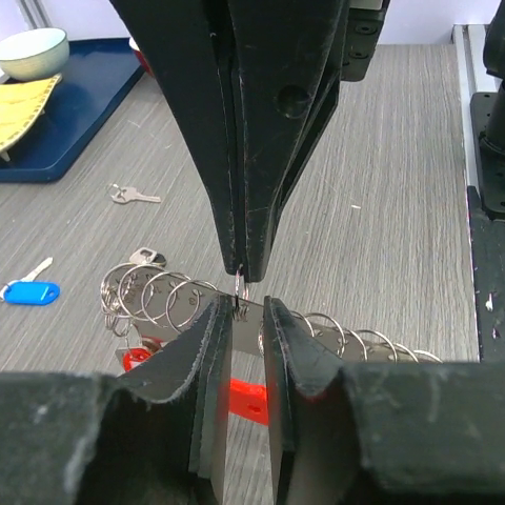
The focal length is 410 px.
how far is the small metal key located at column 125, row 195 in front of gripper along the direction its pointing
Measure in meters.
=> Roughly 0.239 m
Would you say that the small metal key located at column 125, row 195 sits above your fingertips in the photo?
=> Yes
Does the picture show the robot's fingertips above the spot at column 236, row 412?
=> Yes
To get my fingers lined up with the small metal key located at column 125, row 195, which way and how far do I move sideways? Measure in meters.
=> Left by 0.129 m
